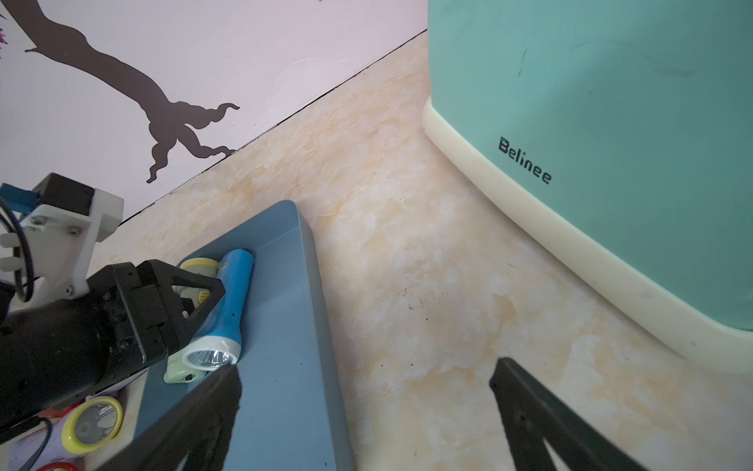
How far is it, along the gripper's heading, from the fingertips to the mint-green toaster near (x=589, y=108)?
2.9 inches
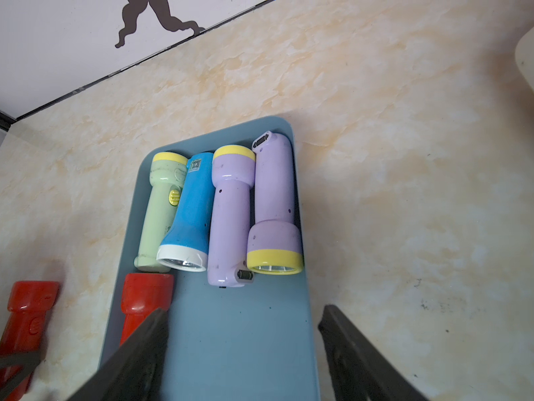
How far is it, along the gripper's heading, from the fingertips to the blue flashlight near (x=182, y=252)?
3.7 inches
